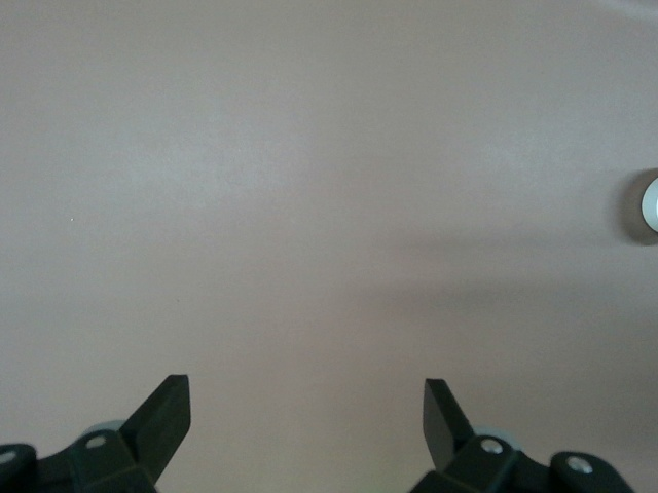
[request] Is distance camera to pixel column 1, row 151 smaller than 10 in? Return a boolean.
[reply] False
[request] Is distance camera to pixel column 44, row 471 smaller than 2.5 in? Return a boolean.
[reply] False
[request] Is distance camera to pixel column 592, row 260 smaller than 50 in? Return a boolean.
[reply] True
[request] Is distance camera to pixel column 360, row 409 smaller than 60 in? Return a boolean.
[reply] True
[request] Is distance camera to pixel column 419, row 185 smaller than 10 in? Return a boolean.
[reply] False
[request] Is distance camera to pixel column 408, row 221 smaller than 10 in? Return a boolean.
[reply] False
